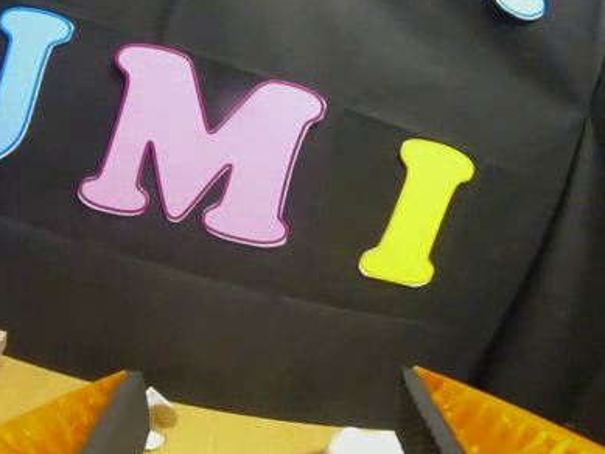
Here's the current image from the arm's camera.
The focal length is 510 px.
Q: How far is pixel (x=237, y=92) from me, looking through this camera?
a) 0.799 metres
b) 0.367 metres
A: a) 0.799 metres
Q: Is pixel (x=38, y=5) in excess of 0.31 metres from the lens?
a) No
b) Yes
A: b) Yes
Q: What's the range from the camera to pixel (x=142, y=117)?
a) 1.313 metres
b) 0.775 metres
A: b) 0.775 metres
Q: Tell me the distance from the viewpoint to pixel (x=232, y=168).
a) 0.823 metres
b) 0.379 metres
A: a) 0.823 metres
